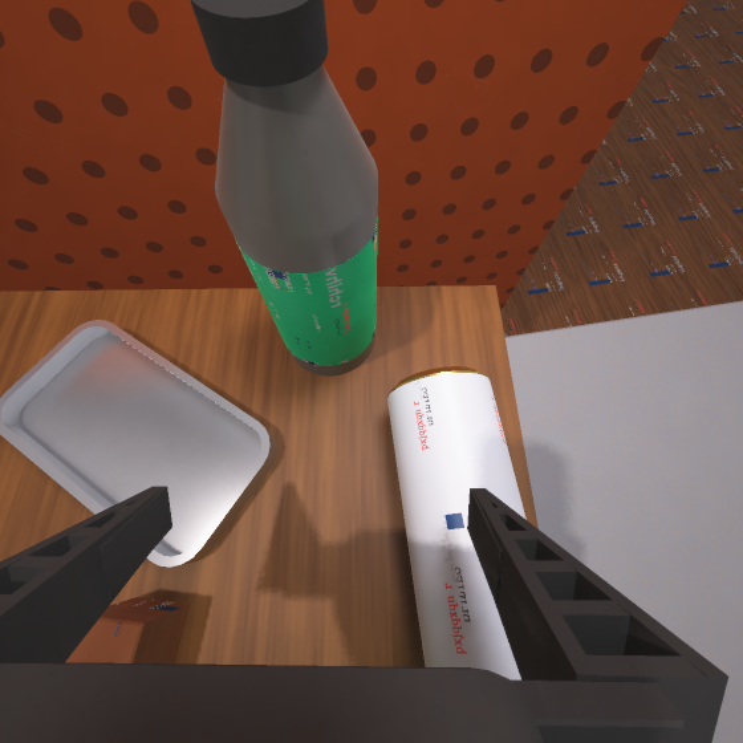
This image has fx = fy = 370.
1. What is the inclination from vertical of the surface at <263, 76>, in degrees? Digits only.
0
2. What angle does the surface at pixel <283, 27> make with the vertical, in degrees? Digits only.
0
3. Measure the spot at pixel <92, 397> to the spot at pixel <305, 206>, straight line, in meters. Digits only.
0.187
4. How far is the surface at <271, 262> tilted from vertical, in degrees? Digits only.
0
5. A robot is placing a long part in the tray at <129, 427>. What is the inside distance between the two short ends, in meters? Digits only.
0.137
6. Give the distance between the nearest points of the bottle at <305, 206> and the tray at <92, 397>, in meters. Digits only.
0.041
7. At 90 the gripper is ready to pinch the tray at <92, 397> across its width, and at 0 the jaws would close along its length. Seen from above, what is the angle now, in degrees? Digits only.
32
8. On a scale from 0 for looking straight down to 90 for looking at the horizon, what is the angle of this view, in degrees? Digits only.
23
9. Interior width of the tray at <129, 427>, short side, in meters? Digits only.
0.070
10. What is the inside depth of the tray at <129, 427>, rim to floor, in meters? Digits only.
0.011
